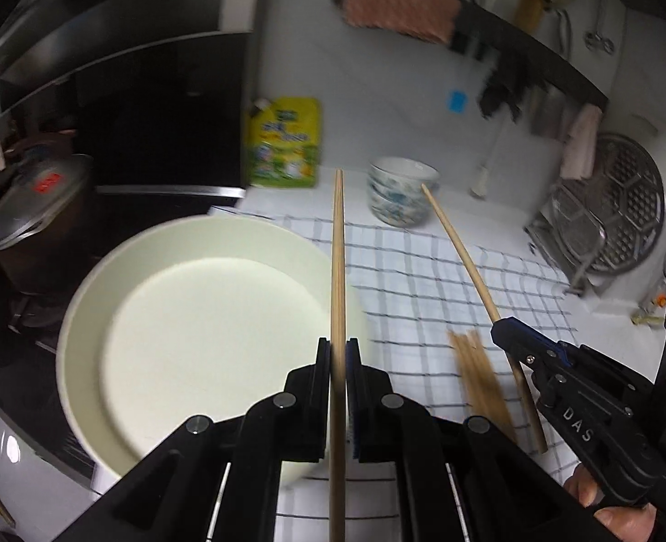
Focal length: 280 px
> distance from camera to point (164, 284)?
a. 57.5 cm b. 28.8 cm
b
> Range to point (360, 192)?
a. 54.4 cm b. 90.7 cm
a
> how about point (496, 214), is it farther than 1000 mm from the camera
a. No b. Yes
a
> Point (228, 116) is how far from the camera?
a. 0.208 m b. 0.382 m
b
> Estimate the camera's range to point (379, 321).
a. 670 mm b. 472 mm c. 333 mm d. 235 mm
c
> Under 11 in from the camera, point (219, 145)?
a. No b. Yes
a
